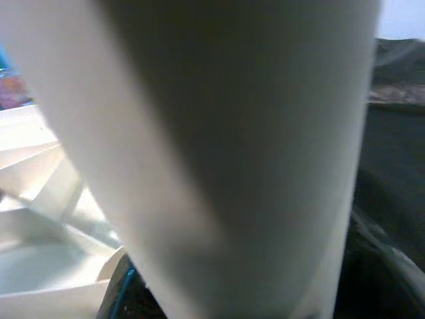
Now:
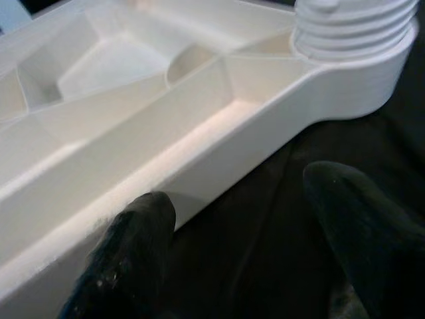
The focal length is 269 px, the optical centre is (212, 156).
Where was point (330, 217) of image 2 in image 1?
on the gripper
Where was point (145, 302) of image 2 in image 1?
on the gripper
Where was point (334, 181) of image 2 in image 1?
on the gripper
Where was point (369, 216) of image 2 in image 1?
on the gripper
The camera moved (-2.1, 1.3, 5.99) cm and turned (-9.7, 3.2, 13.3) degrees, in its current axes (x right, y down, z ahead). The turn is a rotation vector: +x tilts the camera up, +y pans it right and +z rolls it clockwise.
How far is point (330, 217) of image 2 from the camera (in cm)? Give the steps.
Same point in image 1: it moves with the camera, so can't triangulate
Depth ≈ 8.1 cm
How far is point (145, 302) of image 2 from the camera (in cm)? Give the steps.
Same point in image 1: it moves with the camera, so can't triangulate
Depth ≈ 6.7 cm
